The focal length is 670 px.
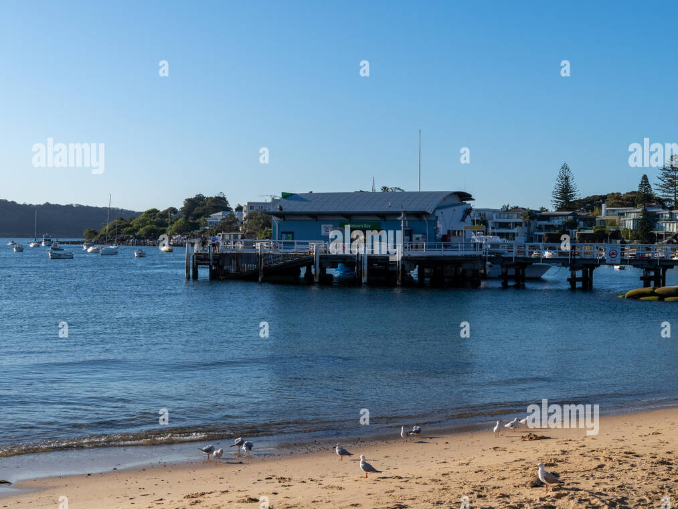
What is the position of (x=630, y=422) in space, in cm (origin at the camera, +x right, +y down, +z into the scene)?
(668, 386, 1504)

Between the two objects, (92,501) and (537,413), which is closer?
(92,501)

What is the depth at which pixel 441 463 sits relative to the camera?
11.7 m

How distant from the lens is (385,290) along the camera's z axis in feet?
178

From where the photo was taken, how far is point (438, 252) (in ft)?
187

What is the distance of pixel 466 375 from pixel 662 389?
19.6ft

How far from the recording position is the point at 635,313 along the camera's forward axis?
40.5 meters

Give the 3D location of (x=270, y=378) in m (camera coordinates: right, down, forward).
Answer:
(-2.21, 3.99, 21.54)

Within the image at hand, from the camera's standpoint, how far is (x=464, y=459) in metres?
11.9

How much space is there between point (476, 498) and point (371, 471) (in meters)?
2.73

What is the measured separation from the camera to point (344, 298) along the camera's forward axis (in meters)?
48.3

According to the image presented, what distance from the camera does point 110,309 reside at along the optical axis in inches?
1746

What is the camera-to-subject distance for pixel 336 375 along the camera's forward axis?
72.3 ft

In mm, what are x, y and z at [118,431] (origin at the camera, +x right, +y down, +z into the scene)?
(-4896, 3931, 14985)

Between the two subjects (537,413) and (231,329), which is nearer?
(537,413)

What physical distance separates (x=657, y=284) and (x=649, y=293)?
646 centimetres

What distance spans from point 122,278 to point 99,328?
42361mm

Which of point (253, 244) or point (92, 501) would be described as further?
point (253, 244)

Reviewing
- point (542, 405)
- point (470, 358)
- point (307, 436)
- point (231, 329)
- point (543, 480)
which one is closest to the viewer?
point (543, 480)

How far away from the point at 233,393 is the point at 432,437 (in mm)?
7111

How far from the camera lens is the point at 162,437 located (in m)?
14.4

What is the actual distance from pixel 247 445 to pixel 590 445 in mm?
6538

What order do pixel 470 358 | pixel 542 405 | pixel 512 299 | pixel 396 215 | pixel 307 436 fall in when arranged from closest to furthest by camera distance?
pixel 307 436
pixel 542 405
pixel 470 358
pixel 512 299
pixel 396 215
